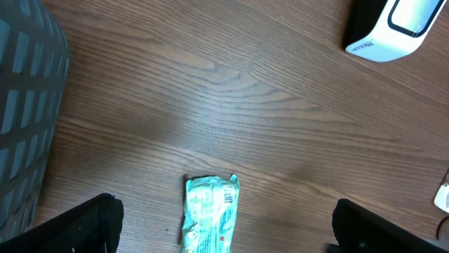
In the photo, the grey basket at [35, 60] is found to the left of the gripper.
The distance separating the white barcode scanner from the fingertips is 34.7 centimetres.
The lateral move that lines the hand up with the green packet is 1.8 centimetres to the left.
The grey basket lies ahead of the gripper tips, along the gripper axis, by 9.0 centimetres.
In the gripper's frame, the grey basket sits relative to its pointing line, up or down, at 4.5 centimetres up.
